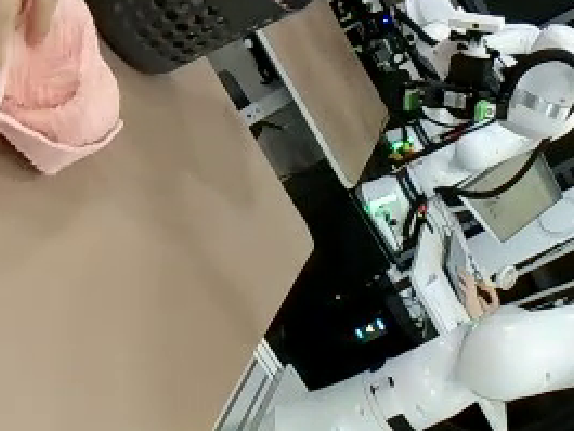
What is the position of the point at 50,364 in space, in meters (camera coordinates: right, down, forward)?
(-0.178, 0.108, 0.561)

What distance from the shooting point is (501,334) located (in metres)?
0.962

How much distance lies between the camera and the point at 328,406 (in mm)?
1068

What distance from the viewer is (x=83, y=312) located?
0.628 m

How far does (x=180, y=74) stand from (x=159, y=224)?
31.9 centimetres

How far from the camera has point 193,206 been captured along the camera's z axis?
35.58 inches

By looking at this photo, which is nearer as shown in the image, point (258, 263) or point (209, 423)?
point (209, 423)

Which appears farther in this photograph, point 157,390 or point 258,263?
point 258,263

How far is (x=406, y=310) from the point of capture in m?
2.586

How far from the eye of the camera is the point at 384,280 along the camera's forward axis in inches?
85.81

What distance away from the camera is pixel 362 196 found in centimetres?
215.5

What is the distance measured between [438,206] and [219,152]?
1.762 m

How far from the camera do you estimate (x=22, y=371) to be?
1.743 ft

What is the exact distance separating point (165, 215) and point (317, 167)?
1413mm

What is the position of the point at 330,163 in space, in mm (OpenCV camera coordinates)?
(108, -132, 1995)

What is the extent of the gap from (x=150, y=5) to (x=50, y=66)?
0.252m

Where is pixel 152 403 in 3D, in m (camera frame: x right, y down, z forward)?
(-0.117, 0.157, 0.648)

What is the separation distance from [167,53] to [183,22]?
52mm

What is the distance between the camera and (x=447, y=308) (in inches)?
87.63

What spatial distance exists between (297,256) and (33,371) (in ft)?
2.002
